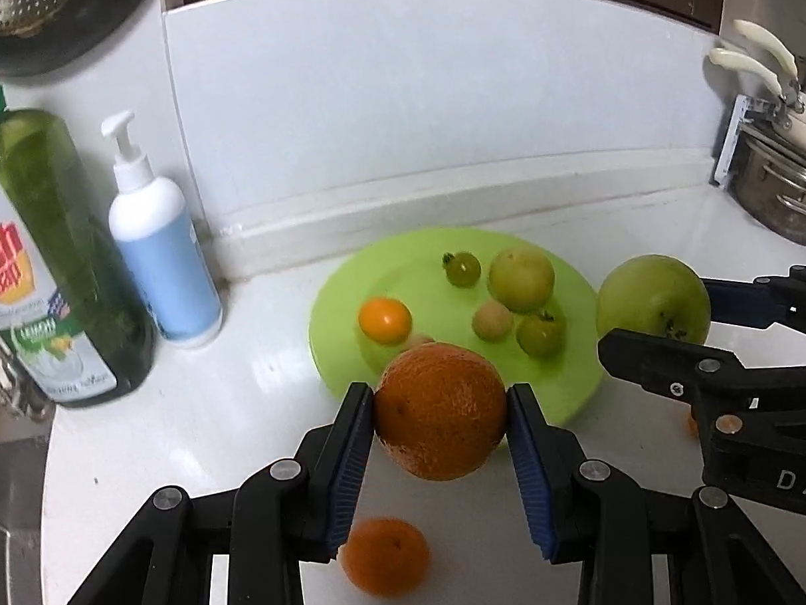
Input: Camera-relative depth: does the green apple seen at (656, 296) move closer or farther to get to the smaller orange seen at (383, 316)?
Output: farther
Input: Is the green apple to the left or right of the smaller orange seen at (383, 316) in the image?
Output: right
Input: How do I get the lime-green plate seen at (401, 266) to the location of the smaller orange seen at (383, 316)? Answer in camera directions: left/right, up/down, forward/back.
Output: left 6 mm; down 38 mm; back 71 mm
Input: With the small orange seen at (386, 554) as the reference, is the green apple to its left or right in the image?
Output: right
